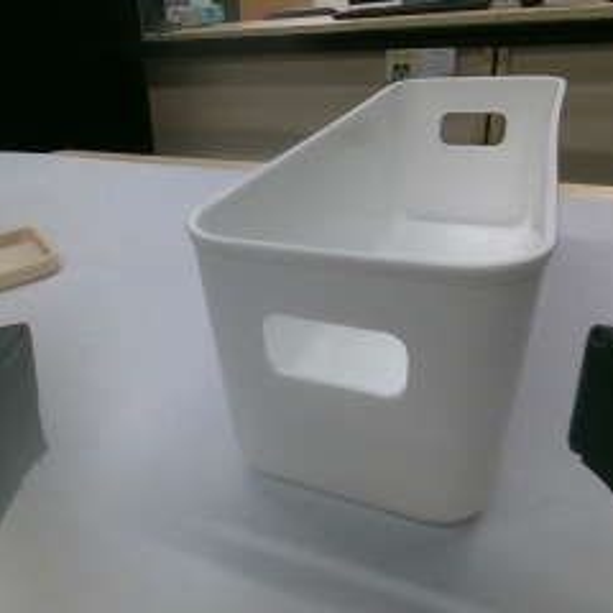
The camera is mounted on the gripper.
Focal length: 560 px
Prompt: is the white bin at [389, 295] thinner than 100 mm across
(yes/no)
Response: yes

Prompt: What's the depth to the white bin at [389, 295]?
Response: 133 mm

